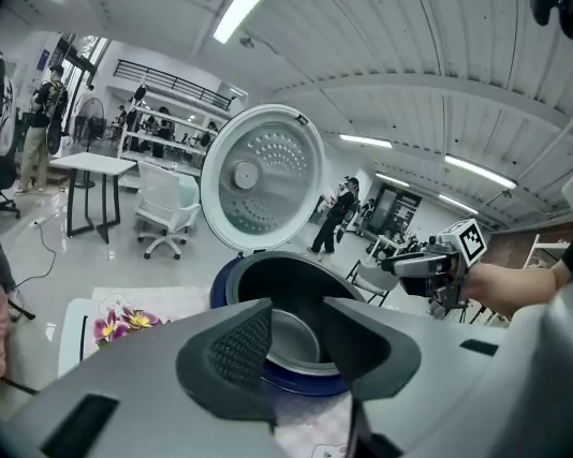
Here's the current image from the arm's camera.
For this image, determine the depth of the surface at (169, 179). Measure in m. ~1.12 m
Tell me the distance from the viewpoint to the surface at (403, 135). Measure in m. ~2.51 m
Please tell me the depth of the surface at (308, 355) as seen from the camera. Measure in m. ~0.28 m
